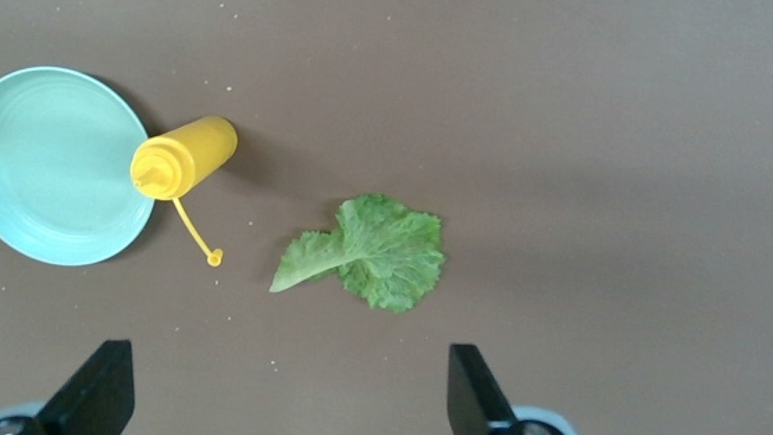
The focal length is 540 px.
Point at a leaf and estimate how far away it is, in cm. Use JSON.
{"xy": [370, 255], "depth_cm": 51.9}
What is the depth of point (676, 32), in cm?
47.7
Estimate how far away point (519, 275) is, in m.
0.536
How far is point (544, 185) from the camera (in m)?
0.515
